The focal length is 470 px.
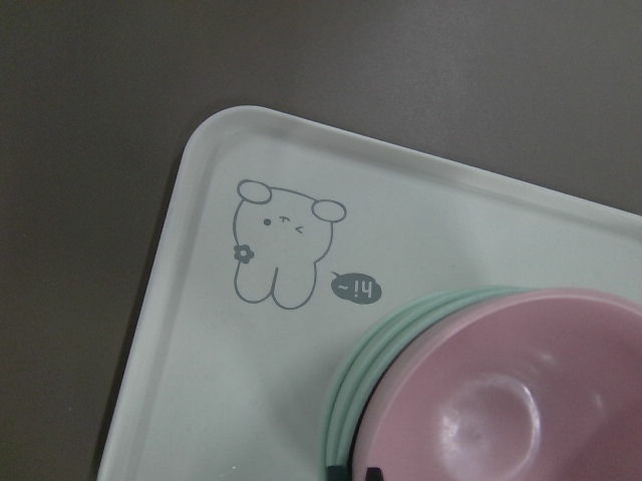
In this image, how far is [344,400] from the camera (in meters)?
0.229

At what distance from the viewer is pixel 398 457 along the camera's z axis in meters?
0.203

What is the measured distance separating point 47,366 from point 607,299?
0.825 ft

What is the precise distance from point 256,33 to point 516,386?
8.94 inches

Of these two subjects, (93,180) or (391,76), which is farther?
(391,76)

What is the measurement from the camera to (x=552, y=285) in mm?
278

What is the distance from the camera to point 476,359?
0.208 m

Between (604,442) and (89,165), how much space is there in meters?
0.275

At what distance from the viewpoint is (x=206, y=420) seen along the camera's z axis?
230 mm

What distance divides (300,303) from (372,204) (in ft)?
0.222

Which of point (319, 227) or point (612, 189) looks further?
point (612, 189)

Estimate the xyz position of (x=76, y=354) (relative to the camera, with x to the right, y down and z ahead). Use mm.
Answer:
(-117, 53, 222)

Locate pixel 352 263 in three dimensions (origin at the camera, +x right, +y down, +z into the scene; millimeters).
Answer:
(17, 11, 254)

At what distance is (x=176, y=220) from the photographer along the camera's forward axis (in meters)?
0.234

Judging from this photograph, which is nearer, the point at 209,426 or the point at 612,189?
the point at 209,426

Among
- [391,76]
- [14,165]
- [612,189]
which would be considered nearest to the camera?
[14,165]

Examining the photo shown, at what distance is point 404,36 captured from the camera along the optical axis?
0.277m

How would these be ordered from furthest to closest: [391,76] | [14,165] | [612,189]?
[612,189] > [391,76] > [14,165]

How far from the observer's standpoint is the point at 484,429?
0.220 meters

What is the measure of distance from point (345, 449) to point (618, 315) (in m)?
0.123

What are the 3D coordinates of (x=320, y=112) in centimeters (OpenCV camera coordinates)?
(-0.1, -7.3, 26.1)

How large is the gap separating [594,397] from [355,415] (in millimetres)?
110

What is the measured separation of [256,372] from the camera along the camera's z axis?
0.237m
